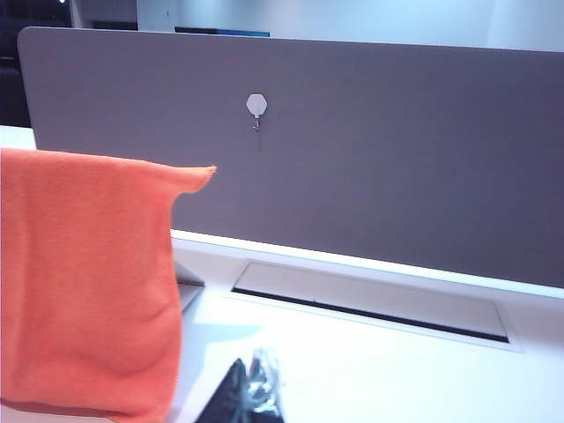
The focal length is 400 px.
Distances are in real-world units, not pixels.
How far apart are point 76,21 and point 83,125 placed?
2.077 m

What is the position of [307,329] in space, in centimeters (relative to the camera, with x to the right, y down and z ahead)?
(2.5, 14.9, 50.2)

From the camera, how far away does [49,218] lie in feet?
1.107

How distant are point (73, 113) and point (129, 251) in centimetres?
44.1

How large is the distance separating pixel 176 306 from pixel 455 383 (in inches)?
11.93

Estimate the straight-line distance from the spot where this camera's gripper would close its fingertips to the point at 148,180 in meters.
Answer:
0.275

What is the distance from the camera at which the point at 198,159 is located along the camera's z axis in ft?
2.131

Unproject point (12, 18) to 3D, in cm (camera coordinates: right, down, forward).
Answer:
(-133.1, -93.3, 193.2)

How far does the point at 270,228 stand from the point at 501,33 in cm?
205.1

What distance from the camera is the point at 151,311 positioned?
368 millimetres

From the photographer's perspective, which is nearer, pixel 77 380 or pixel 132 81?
pixel 77 380

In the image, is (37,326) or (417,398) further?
(417,398)

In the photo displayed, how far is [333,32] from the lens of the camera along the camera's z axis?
2.399 metres

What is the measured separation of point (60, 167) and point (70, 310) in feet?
0.415

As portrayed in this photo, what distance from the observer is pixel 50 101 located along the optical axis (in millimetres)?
678

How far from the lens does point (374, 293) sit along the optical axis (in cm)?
58.5

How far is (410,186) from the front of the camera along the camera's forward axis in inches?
22.97

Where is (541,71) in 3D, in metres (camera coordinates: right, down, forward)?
(0.313, -0.170, 0.494)

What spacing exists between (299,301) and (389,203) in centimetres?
19.9

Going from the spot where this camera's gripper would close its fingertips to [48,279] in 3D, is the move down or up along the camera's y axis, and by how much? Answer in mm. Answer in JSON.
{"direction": "down", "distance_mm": 23}

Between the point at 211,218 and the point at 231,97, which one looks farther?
the point at 211,218

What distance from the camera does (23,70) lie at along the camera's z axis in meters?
0.668

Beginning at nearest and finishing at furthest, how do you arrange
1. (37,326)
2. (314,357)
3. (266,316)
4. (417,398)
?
(37,326) < (417,398) < (314,357) < (266,316)

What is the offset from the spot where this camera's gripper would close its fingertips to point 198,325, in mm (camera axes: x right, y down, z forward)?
(-101, 106, 404)

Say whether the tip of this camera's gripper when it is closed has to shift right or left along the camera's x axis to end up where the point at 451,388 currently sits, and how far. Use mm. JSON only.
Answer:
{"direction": "right", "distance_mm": 182}

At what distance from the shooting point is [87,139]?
27.08 inches

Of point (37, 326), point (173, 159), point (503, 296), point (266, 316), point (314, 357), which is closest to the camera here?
point (37, 326)
